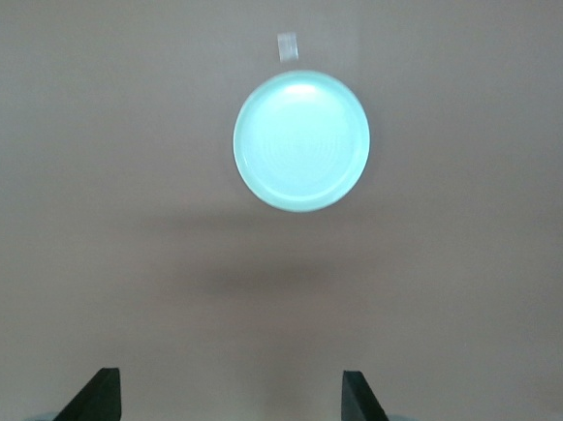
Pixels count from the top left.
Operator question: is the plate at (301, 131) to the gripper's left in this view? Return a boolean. false
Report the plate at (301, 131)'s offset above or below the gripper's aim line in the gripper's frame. up 0.174 metres
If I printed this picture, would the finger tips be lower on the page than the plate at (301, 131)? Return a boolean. true
